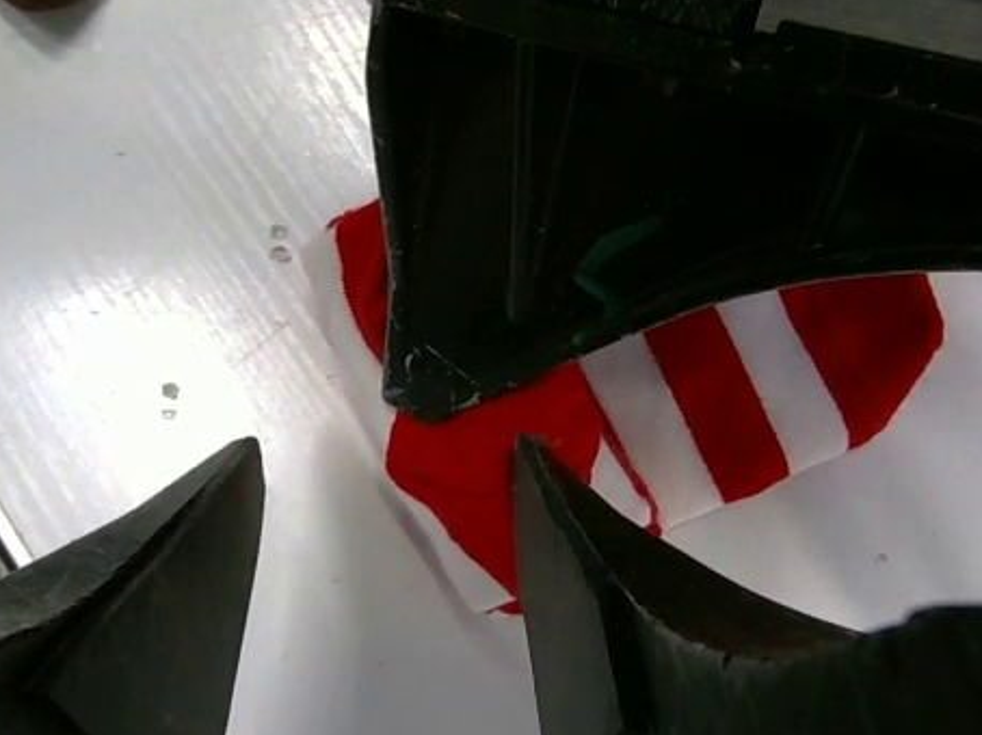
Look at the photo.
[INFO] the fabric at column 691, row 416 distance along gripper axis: 2.3 cm
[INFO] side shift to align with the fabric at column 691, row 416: right 6.3 cm
